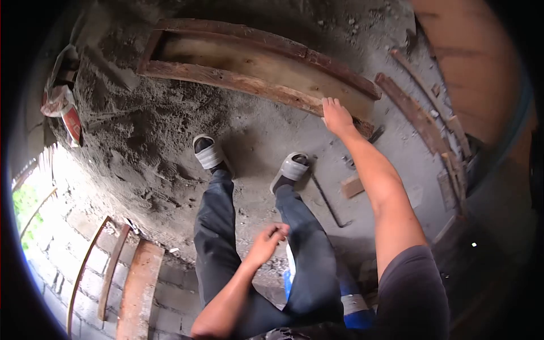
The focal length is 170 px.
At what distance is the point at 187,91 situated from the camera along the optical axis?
58.1 cm

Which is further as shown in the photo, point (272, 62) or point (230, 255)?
point (272, 62)

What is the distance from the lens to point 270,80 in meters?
0.52

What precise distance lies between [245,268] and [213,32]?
2.202 ft

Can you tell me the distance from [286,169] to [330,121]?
1.161ft

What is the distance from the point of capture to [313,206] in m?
1.02

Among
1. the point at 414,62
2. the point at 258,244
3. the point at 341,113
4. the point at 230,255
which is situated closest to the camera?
the point at 258,244

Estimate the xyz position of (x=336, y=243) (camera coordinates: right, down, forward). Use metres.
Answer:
(0.469, 0.583, 1.240)

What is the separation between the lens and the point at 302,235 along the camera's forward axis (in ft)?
1.78

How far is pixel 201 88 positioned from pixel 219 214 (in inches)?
19.76

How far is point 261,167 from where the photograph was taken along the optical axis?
0.84m

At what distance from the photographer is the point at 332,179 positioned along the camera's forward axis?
3.109 feet

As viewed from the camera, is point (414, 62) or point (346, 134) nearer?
point (346, 134)

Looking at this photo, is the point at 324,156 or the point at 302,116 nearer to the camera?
the point at 302,116

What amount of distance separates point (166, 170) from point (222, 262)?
20.78 inches

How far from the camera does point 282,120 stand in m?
0.76

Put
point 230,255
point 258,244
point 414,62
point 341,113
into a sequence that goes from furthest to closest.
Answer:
point 414,62
point 341,113
point 230,255
point 258,244

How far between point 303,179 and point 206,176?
0.49 m

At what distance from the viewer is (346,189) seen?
3.237ft

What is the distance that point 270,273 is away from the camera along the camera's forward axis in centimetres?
128.0

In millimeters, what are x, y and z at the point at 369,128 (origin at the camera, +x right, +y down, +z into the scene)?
(341, -156, 572)

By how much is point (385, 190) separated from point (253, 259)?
308mm

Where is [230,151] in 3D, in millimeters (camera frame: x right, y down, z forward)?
(-216, -89, 779)
